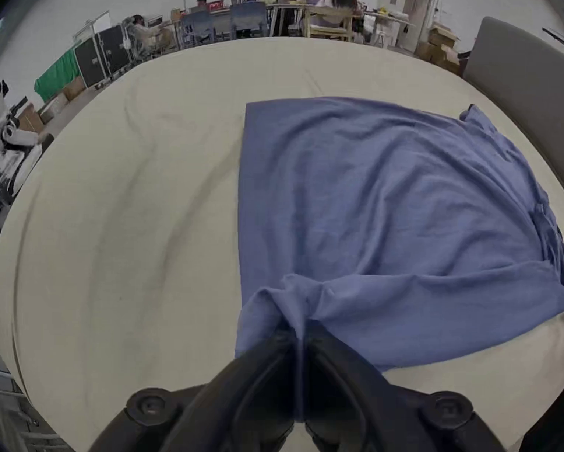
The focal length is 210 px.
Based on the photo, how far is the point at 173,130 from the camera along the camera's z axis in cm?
30.8

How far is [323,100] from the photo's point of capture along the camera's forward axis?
1.021 feet

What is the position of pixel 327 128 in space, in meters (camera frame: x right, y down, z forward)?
(0.065, -0.145, 0.284)

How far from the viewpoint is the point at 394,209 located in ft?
0.680

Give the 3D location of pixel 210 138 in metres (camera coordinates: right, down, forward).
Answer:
(-0.107, -0.128, 0.284)

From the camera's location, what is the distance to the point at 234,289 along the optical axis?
17.5 centimetres

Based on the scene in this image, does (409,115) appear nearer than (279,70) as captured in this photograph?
Yes

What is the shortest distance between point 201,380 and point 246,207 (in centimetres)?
17.1

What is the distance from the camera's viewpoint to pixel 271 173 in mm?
245

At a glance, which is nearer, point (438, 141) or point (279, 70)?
point (438, 141)

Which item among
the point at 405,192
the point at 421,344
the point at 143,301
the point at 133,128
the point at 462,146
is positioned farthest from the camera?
the point at 133,128

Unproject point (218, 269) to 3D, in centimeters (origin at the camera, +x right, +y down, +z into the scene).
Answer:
(-5.8, 3.9, 18.4)

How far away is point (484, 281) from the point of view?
148 mm

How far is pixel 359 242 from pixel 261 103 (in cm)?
27.3

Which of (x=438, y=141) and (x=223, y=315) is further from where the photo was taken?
(x=438, y=141)

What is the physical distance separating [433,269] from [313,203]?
142 millimetres

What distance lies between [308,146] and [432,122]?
0.898ft

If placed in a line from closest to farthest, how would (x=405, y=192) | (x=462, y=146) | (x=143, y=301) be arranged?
(x=143, y=301), (x=405, y=192), (x=462, y=146)

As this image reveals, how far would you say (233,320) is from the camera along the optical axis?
161 mm

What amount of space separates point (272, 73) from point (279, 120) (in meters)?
0.263

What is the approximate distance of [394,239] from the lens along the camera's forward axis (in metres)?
0.192

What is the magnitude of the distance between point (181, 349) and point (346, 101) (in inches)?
16.01

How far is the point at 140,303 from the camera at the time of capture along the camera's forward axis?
6.48 inches
